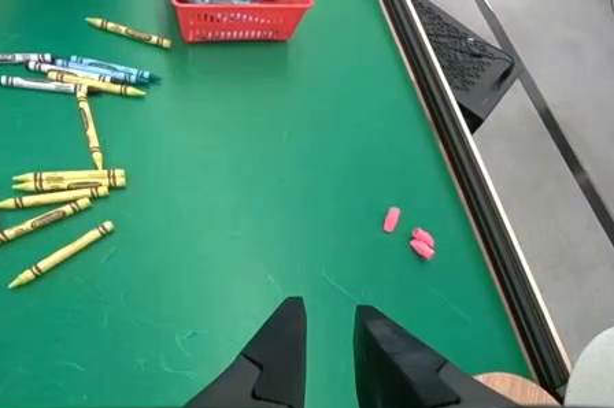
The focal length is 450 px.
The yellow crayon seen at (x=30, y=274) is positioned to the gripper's left.
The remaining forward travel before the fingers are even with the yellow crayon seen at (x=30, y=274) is 224 millimeters.
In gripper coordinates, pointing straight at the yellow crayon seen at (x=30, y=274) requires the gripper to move down.
